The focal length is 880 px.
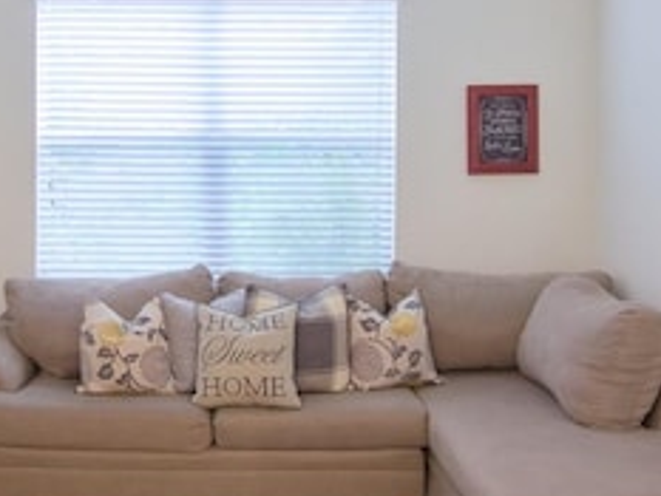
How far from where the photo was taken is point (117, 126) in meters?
4.20

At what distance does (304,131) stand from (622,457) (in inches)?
81.4

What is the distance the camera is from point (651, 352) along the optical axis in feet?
10.8

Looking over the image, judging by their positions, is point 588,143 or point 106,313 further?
point 588,143

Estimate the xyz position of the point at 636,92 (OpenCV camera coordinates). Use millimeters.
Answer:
(1313, -698, 4038)

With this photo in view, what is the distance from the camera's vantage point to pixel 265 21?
422 cm

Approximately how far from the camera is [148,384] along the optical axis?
142 inches

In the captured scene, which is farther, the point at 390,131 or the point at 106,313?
the point at 390,131

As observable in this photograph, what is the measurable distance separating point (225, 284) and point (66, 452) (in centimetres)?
107

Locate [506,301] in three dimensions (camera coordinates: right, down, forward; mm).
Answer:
(758, 224, 4132)

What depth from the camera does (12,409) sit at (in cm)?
336

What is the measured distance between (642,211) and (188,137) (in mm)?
2066

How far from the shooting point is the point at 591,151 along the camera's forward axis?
177 inches

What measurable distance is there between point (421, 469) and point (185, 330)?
1082 millimetres

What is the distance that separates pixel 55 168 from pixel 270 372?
60.0 inches

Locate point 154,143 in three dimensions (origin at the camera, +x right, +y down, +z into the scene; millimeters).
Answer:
(-871, -519, 4230)

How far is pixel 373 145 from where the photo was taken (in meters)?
4.38

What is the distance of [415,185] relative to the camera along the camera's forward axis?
4400 millimetres

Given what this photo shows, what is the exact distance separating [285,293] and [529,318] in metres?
1.07

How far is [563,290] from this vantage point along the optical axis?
390cm
